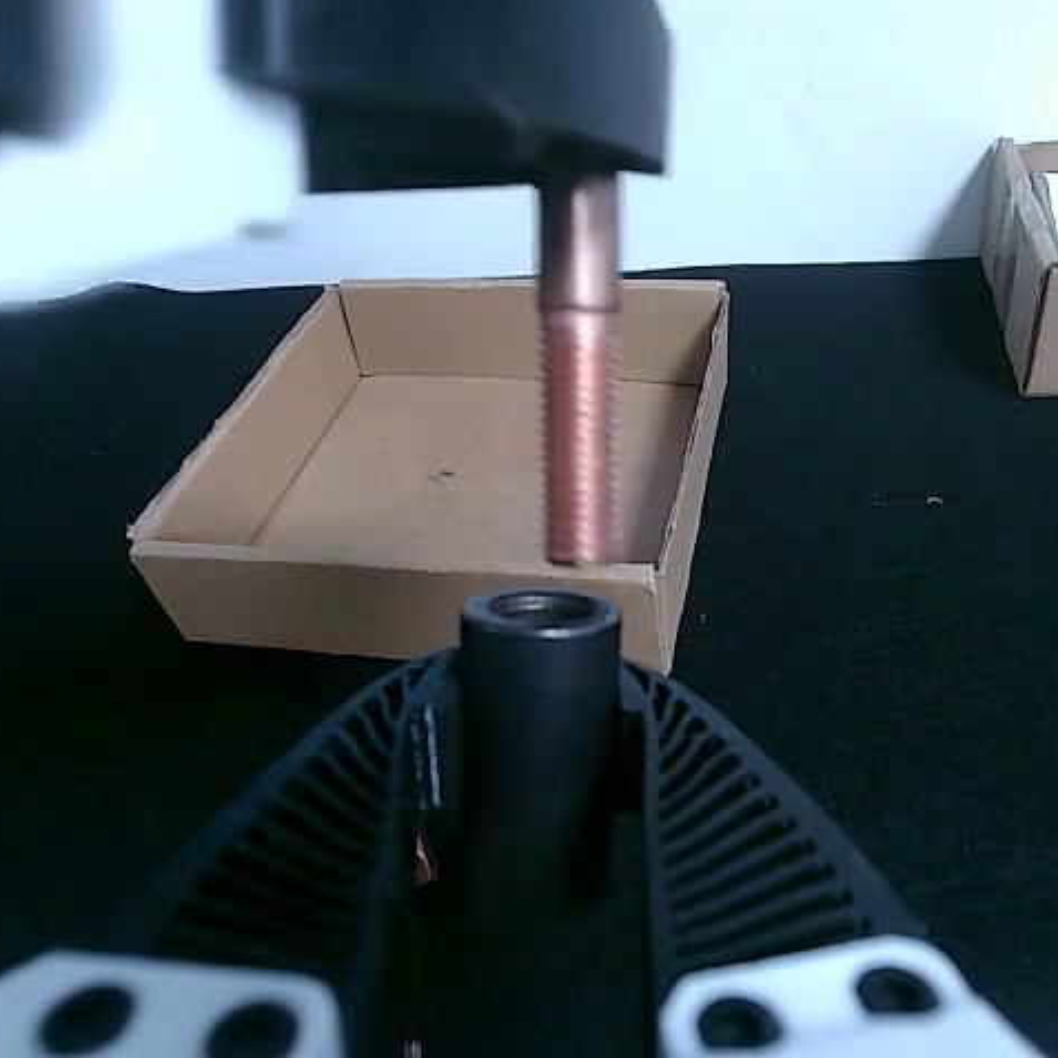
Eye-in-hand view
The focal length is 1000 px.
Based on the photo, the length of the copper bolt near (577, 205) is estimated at 1.7 inches.
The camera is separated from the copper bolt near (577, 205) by 4.3 inches.
